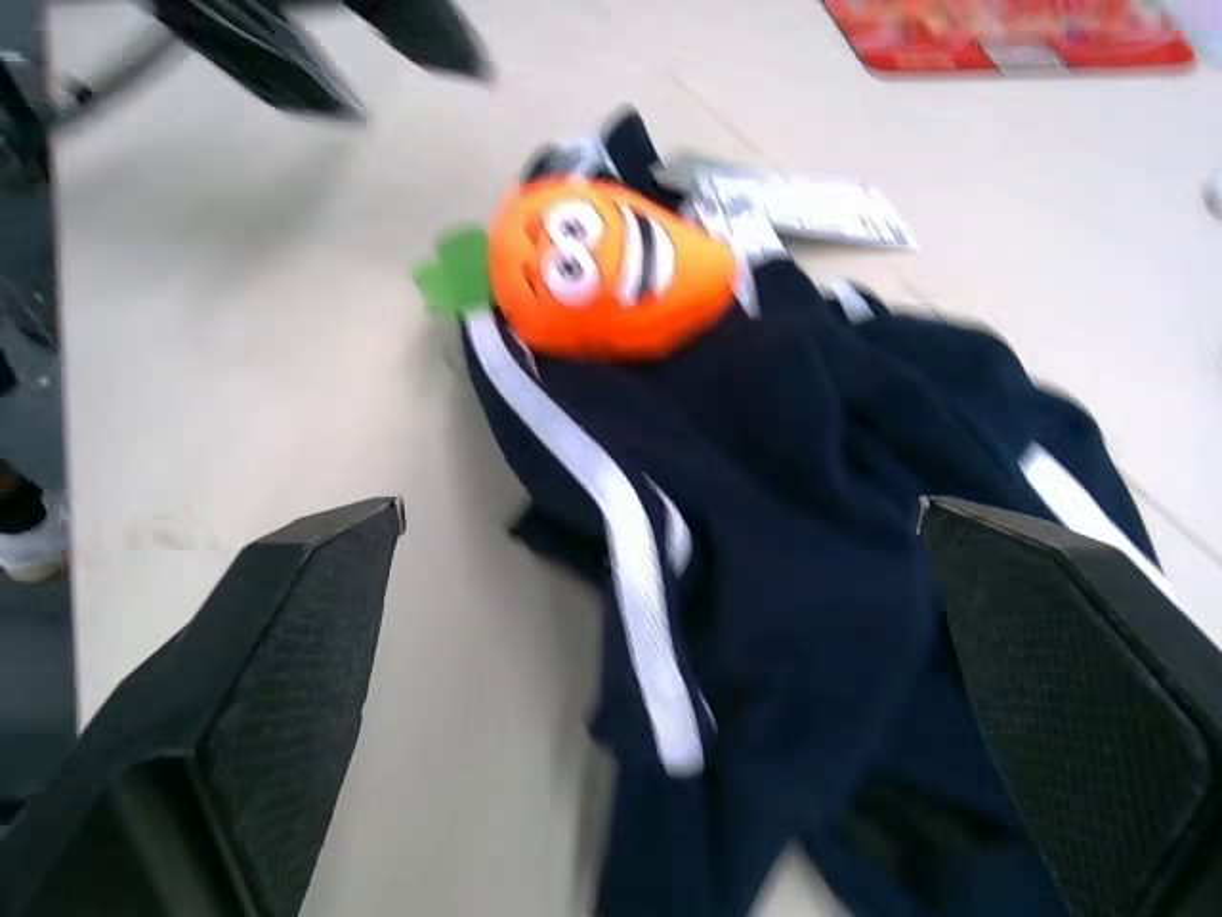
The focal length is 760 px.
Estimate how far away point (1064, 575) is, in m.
0.072
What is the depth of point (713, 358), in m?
0.267
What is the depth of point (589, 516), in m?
0.219
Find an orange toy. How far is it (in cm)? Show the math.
Position in the image: (600, 276)
Edges: (489, 262), (733, 277)
Apparent span = √((733 - 489)² + (277 - 262)²) = 244 px
Actual span ≈ 9.0 cm
Depth = focal length × actual span / apparent span = 760 × 9.0 / 244 = 28.0 cm
